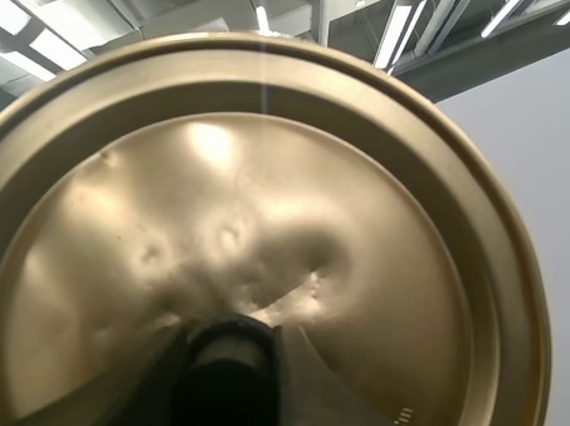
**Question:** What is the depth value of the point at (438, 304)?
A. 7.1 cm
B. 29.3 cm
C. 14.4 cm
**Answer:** C.

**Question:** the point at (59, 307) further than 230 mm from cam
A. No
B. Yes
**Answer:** A.

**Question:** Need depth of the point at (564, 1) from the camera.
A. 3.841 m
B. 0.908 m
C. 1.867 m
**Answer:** A.

